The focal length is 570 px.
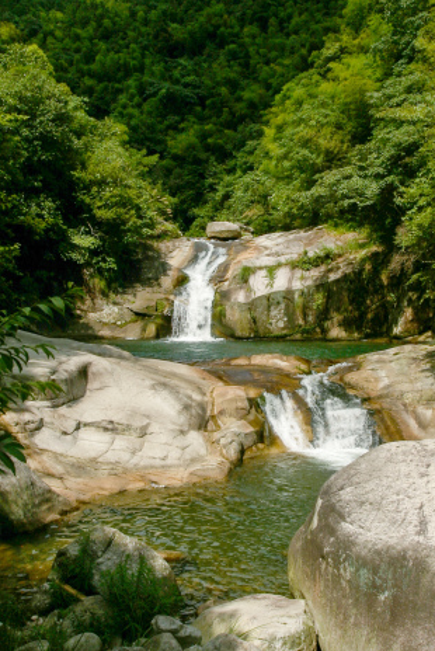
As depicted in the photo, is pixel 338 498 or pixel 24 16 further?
pixel 24 16

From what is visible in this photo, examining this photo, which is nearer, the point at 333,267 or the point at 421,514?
the point at 421,514

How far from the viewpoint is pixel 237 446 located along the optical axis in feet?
32.4

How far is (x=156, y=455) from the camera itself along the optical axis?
30.9 feet

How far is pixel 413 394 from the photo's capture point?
11657 millimetres

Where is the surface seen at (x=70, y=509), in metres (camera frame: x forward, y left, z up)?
(7.70, 1.84, -2.35)

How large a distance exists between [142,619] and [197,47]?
191 feet

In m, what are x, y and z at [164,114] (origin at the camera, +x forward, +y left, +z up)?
(48.40, 4.26, 18.07)

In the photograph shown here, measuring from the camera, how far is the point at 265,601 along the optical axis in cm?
486

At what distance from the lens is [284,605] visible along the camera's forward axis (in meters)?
4.74

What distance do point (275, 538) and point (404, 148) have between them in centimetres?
1486

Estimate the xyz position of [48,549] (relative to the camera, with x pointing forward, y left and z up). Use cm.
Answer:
(661, 182, -243)

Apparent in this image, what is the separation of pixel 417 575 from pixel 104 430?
6.54 m

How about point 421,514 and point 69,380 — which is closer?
point 421,514

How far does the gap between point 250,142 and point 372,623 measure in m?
41.6

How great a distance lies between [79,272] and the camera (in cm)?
2252

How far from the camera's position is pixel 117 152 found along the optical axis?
79.7ft

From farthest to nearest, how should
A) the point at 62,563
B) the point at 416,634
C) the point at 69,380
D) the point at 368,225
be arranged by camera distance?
1. the point at 368,225
2. the point at 69,380
3. the point at 62,563
4. the point at 416,634

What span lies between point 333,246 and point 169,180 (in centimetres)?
2579

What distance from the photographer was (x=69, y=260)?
2240cm

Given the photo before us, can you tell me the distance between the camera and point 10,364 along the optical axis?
8.27 feet

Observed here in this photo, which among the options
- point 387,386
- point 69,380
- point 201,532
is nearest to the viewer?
point 201,532

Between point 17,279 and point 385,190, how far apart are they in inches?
530
